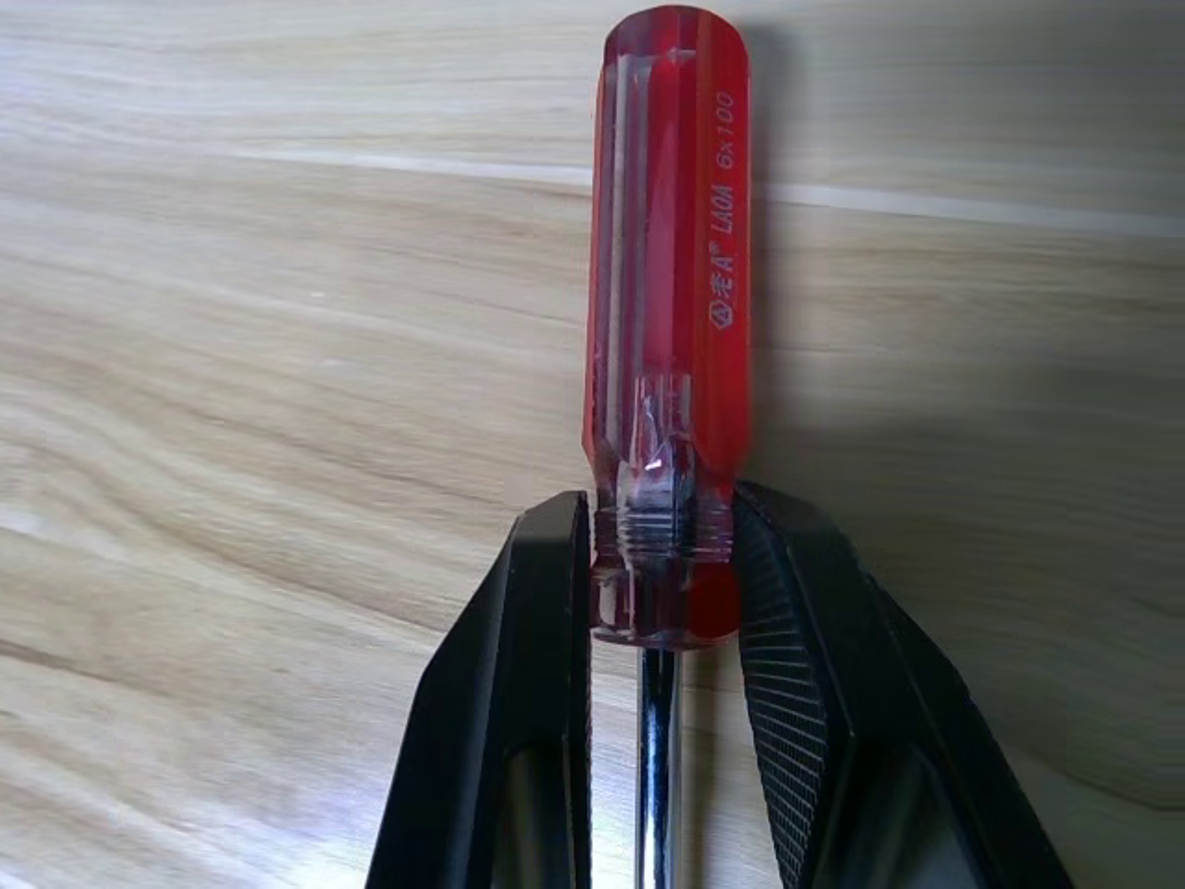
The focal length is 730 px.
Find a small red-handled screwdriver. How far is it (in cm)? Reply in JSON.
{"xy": [667, 334], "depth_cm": 9.9}
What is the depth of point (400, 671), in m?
0.121
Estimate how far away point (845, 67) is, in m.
0.120
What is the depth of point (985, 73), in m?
0.114
